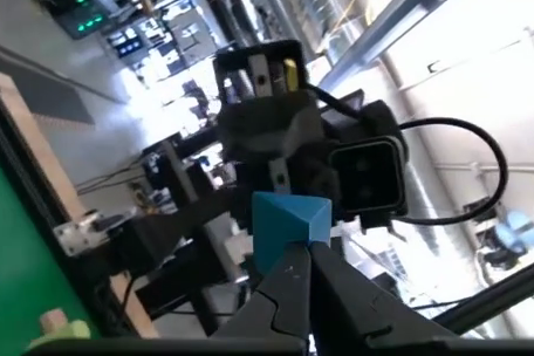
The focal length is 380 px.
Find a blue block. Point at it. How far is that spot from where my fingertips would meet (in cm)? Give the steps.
Where the fingertips would meet: at (303, 264), depth ≈ 11.0 cm
Blue block: at (292, 218), depth ≈ 11.9 cm
Forward = object depth - fingertip depth = 11.9 - 11.0 = 0.9 cm
Right of the fingertips ≈ -0.3 cm
Down from the fingertips ≈ -1.3 cm
Distance = √(forward² + right² + down²) = √(0.9² + (-0.3)² + (-1.3)²) = 1.6 cm
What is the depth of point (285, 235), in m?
0.12
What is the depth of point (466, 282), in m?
4.05
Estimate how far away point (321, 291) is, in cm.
8.3
